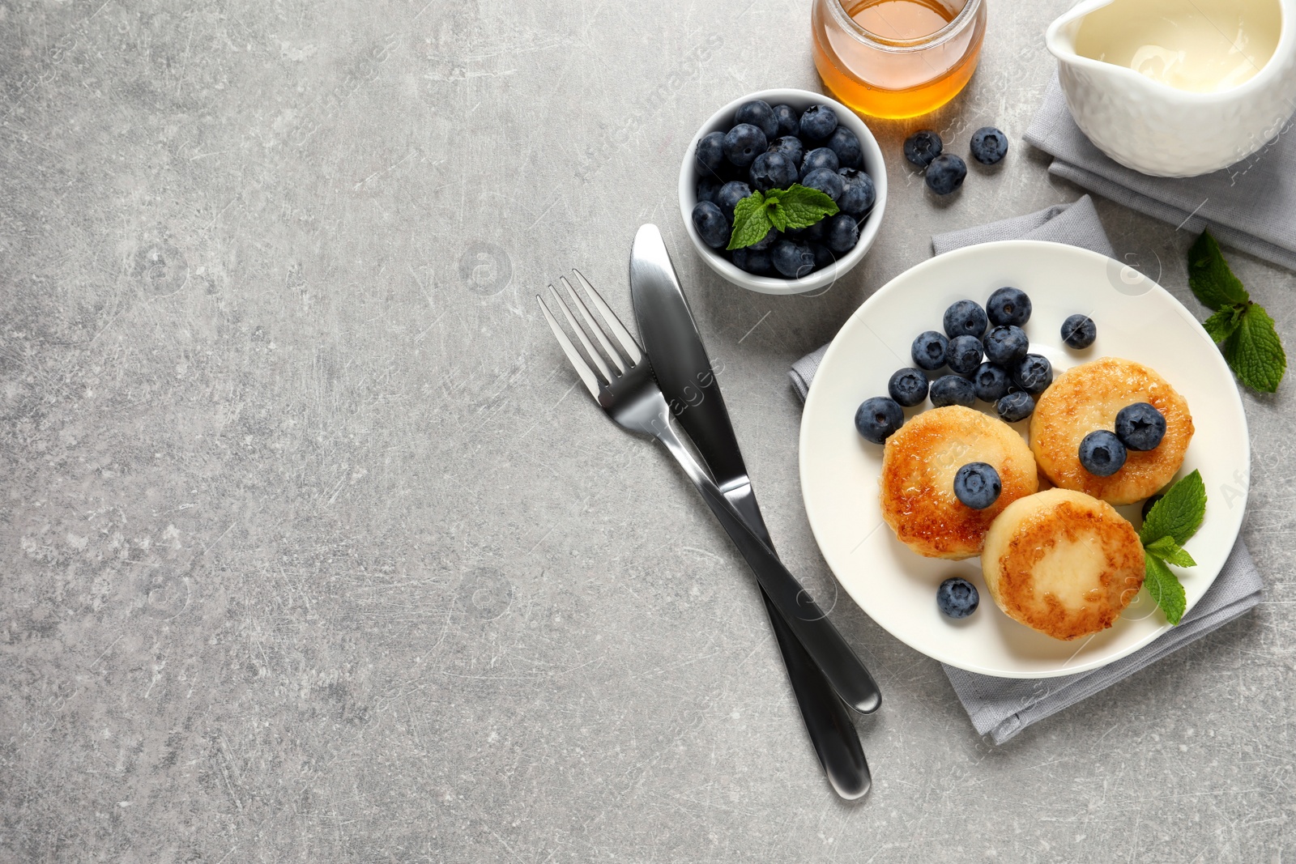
> How far back from the lens is the white ceramic plate? (in m) A rough figure will do. Answer in a sentence.
From the lens, the white ceramic plate is about 0.38 meters away.
> In the actual world, the grey linen napkin at x=1068, y=689 is how far from the white ceramic plate at x=859, y=462? (in m) A rough figure will do. Answer in a sentence.
The distance from the grey linen napkin at x=1068, y=689 to the white ceramic plate at x=859, y=462 is 0.12 meters.
> Give the depth of the grey linen napkin at x=1068, y=689 relative to the camera. (in m) A rough figure will do. Answer in a sentence.
The camera's distance to the grey linen napkin at x=1068, y=689 comes out to 0.38 meters.
> The metal fork at x=652, y=417 is how far from the metal knife at x=735, y=485? (in m) A rough figure will do. Answer in a sentence.
The metal fork at x=652, y=417 lies at a distance from the metal knife at x=735, y=485 of about 0.04 meters.
